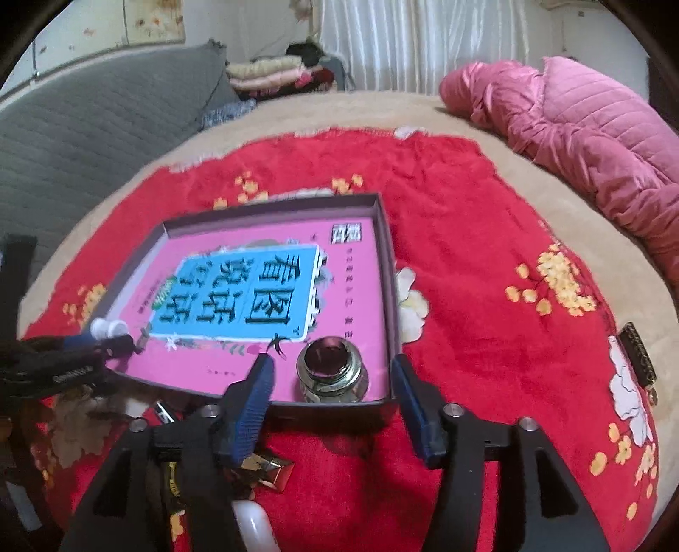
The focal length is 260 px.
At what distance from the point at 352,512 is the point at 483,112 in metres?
0.90

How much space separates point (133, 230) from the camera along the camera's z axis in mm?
358

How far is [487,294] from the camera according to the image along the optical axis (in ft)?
0.66

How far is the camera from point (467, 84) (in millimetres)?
584

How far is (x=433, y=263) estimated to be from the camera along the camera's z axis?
0.23 meters

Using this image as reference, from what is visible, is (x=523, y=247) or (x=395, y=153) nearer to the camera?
(x=523, y=247)

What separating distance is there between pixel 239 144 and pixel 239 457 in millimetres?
688

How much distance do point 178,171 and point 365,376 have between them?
0.65 m

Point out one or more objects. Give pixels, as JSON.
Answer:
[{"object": "small glass jar", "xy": [331, 370]}, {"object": "grey quilted cushion", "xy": [85, 128]}, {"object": "pink quilted jacket", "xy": [573, 140]}, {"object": "brown case", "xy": [639, 353]}]

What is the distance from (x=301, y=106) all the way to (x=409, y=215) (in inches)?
40.80

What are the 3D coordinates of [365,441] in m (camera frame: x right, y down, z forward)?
(0.019, 0.091, 0.139)

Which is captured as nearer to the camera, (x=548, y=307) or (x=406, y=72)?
(x=548, y=307)

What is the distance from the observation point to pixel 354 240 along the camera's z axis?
263mm

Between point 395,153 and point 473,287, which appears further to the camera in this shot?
point 395,153

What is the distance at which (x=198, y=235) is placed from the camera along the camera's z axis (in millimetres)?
312

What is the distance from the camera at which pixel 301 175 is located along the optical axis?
38.1 centimetres

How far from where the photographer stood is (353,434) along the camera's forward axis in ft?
0.47

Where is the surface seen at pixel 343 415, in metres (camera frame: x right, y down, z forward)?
(0.005, 0.068, 0.133)
